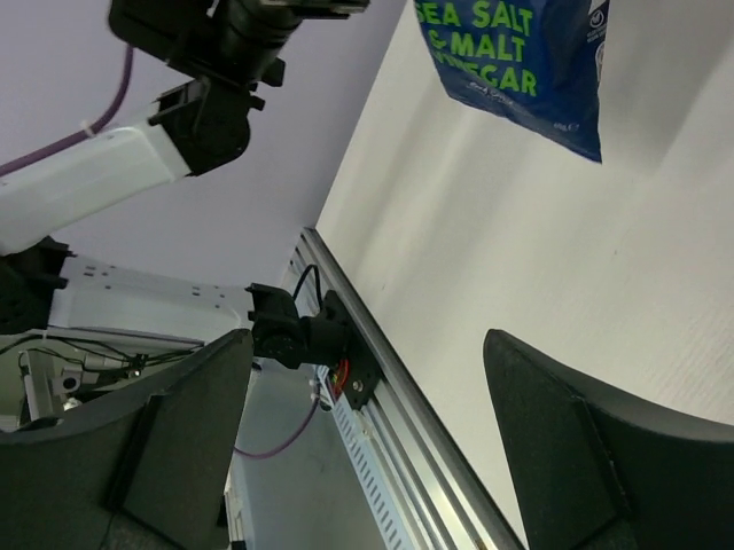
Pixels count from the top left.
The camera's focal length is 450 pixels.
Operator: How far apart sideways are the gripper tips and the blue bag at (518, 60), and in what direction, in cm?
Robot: right 8.4cm
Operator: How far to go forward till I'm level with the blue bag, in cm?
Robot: roughly 16.9cm
